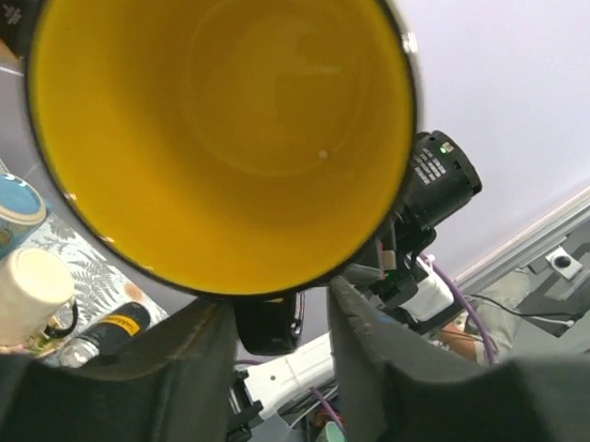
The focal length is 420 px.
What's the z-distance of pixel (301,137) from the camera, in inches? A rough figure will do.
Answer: 6 in
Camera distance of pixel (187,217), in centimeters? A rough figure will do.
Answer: 13 cm
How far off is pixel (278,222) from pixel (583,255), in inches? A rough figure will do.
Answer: 35 in
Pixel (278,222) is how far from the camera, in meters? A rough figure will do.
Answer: 0.14 m
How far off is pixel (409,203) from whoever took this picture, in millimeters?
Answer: 294 mm
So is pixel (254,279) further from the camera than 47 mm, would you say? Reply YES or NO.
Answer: YES
